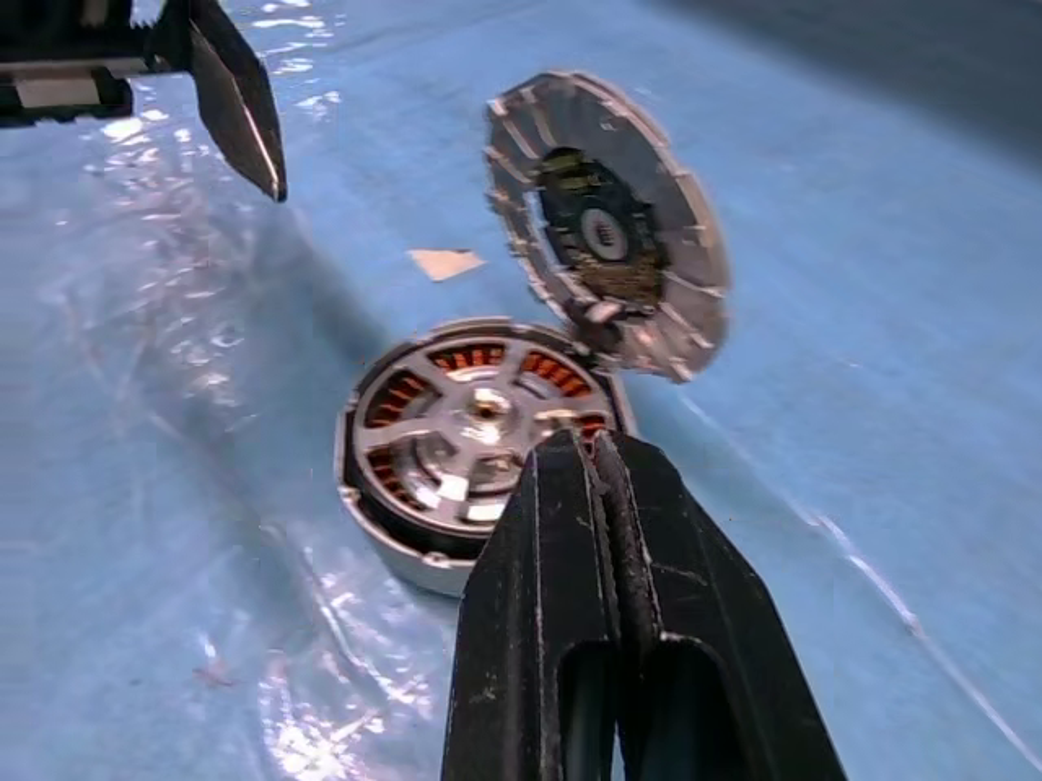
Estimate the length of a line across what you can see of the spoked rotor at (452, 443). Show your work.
Actual span: about 8.8 cm
Edges: (364, 526), (565, 339)
Span in pixels = sqrt((565 - 364)^2 + (526 - 339)^2) = 275 px
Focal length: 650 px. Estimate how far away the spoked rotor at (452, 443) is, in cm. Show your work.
Distance = focal length * actual span / span in pixels = 650 * 8.8 / 275 = 20.8 cm
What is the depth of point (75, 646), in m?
0.190
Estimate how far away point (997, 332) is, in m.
0.267
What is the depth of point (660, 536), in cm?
7.1
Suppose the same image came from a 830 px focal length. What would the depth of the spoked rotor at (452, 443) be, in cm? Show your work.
Distance = focal length * actual span / span in pixels = 830 * 8.8 / 275 = 26.6 cm
